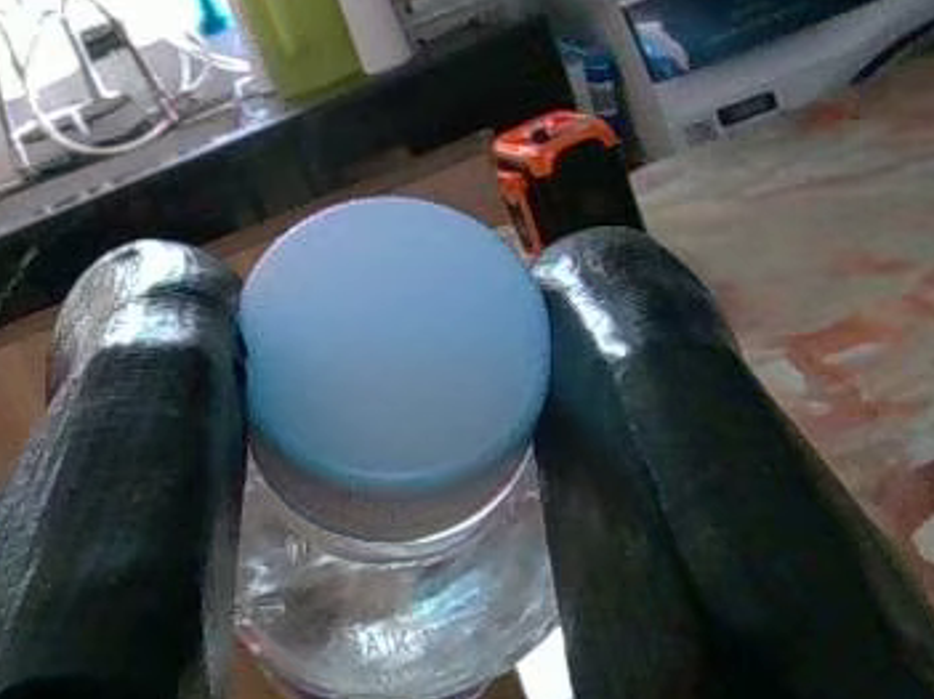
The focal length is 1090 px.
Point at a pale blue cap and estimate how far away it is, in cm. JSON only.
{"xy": [392, 314], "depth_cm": 9.5}
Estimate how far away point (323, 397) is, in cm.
9.1
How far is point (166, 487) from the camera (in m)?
0.066
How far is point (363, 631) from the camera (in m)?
0.113
